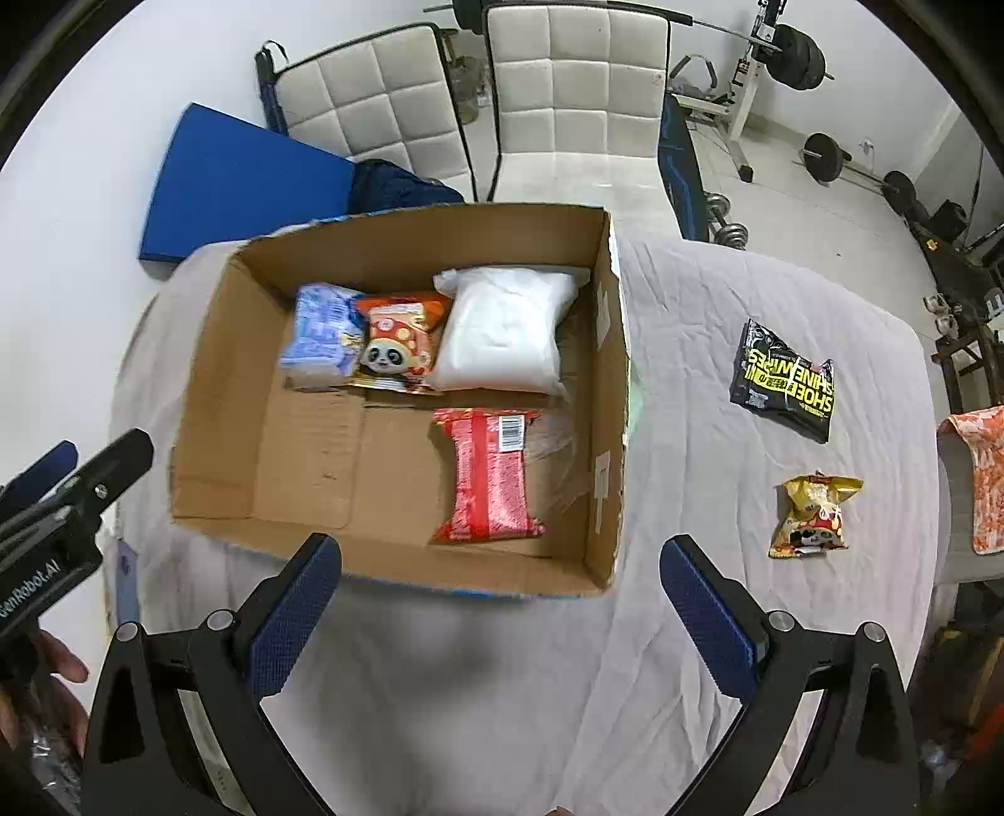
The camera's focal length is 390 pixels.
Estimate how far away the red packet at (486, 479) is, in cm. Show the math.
Real size ≈ 9.8 cm
Edge pixels: (485, 410), (488, 542)
Size in the image = √((488 − 485)² + (542 − 410)²) = 132 px
Depth = focal length × real size ÷ size in the image = 390 × 9.8 ÷ 132 = 29.0 cm
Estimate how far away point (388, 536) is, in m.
0.306
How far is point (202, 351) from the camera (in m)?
0.260
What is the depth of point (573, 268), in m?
0.298
